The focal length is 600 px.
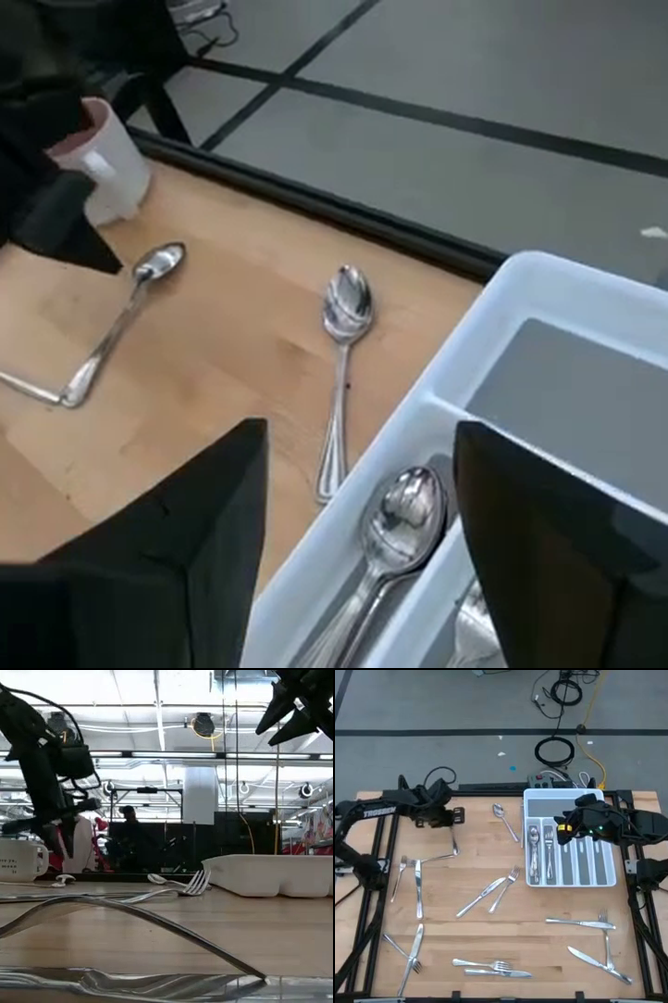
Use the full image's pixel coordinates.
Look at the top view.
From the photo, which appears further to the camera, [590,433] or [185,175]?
[185,175]

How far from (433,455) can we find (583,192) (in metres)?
1.476

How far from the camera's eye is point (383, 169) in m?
1.858

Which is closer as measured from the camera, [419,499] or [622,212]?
[419,499]

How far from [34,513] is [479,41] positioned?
2222 mm

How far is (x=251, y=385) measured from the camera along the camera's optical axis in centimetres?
44.4

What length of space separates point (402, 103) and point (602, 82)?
24.31 inches

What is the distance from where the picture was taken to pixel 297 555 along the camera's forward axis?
0.309 meters

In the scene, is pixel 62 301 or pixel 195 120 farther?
pixel 195 120

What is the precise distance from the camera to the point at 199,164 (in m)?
0.600

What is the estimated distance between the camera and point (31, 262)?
23.23 inches

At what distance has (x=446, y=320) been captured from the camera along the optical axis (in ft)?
1.443

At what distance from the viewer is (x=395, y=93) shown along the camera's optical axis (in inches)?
82.09

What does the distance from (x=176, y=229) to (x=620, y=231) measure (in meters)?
1.291

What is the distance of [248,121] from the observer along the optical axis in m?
2.200

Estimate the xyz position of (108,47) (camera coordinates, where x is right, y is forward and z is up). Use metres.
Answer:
(-0.900, 2.347, 1.141)

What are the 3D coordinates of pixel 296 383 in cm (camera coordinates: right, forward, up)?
(-2.8, 43.5, -3.6)

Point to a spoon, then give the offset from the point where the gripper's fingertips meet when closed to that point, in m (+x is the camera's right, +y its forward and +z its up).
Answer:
(388,530), offset (0.024, 0.220, -0.088)
